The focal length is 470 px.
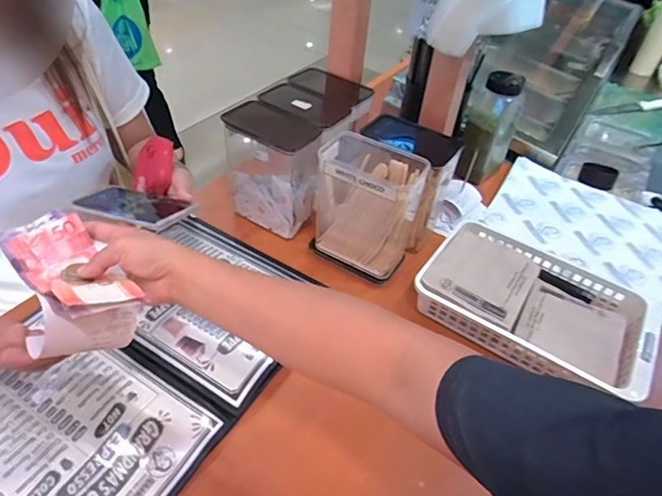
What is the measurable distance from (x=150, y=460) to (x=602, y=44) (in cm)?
220.2

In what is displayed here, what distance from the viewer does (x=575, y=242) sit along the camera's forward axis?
32.20 inches

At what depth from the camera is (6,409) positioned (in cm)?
53.1

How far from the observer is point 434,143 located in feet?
2.331

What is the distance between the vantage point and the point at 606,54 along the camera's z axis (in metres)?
1.905

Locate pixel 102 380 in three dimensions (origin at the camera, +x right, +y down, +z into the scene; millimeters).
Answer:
(-270, 156, 560)

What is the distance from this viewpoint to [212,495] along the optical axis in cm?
48.9

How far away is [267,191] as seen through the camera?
29.06 inches

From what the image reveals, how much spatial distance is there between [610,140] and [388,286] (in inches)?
32.34

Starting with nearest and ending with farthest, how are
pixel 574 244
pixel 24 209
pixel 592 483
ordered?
pixel 592 483
pixel 24 209
pixel 574 244

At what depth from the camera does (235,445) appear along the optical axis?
1.731ft

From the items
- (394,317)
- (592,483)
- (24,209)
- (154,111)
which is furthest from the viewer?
(154,111)

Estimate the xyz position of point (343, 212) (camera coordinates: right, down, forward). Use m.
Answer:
(0.018, -0.053, 0.704)

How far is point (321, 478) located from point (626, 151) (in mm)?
1062

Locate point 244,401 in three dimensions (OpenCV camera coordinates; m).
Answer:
(-0.101, 0.179, 0.556)

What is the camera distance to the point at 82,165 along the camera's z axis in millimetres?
692

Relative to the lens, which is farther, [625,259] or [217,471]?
[625,259]

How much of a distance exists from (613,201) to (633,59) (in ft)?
4.276

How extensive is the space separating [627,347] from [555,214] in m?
0.320

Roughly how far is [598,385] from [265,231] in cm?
51.6

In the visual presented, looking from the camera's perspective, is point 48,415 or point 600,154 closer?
point 48,415

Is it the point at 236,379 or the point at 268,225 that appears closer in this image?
the point at 236,379

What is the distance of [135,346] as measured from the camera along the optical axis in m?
0.585
